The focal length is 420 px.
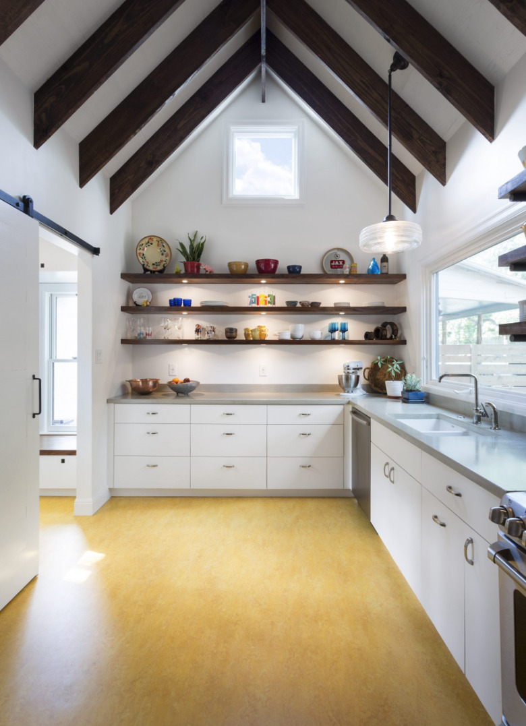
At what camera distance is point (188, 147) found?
418cm

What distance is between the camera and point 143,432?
142 inches

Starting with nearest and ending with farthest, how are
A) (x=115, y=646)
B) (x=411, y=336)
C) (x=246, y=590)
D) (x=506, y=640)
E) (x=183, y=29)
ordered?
(x=506, y=640) < (x=115, y=646) < (x=246, y=590) < (x=183, y=29) < (x=411, y=336)

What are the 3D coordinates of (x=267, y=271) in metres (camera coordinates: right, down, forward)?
(0.04, -0.84, 3.92)

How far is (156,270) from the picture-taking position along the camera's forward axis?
402cm

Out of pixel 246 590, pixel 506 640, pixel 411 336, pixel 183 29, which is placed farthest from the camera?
pixel 411 336

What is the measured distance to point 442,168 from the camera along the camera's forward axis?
2973 millimetres

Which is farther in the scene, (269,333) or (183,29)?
(269,333)

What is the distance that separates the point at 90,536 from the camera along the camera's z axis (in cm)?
290

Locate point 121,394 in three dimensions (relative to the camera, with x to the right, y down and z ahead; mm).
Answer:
(-1315, 295, 3951)

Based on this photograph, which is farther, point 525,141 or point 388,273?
point 388,273

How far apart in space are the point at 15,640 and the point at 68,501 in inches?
73.0

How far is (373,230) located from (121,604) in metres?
2.39

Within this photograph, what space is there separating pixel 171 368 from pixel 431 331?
2426 millimetres

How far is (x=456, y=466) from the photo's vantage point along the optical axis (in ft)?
4.99

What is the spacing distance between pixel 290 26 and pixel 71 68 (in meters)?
1.65

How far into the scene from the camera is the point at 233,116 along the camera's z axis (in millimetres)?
4188

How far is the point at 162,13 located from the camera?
8.19ft

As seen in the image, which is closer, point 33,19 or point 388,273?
point 33,19

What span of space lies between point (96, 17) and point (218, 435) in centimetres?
290

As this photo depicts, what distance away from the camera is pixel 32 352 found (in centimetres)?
233

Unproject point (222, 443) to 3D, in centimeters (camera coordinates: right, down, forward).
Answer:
(-35, 69, 361)

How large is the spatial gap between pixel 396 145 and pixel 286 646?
3606 mm
